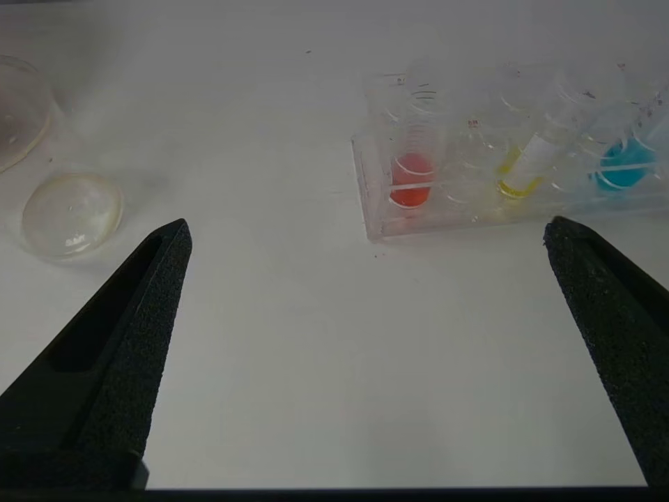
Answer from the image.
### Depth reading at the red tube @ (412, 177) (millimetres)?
Maybe 332 millimetres.

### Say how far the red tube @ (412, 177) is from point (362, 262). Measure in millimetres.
76 millimetres

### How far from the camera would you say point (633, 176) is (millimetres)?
Point (633, 176) sits about 299 millimetres away.

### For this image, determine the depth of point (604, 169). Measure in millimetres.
About 302 millimetres from the camera.

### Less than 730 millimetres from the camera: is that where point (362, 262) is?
Yep.

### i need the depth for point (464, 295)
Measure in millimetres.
I'd say 305 millimetres.

